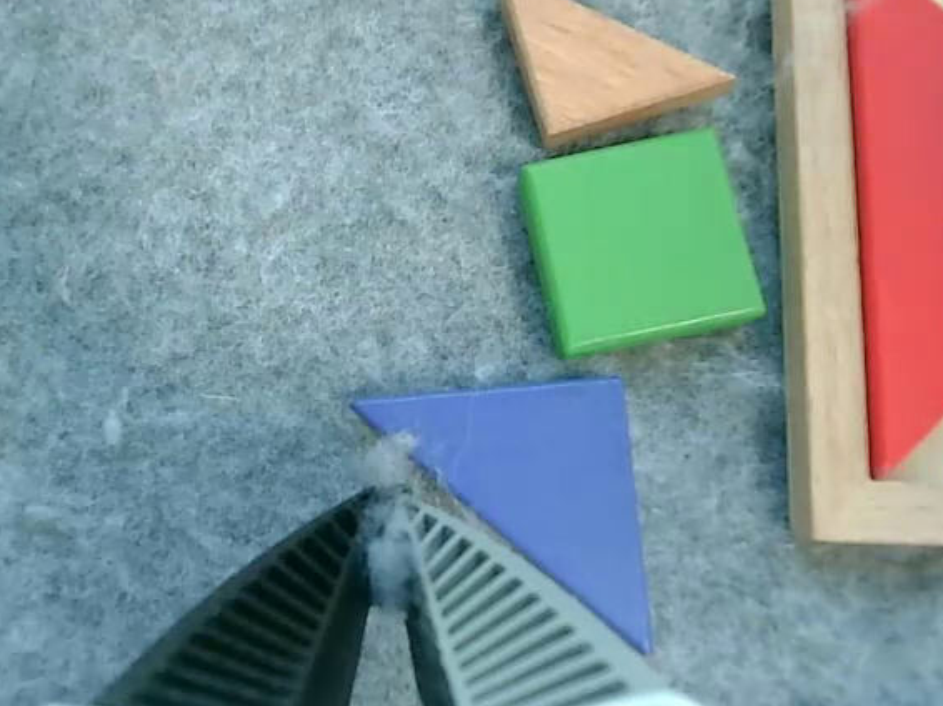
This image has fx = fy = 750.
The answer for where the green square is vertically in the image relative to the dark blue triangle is up.
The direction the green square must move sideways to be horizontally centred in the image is left.
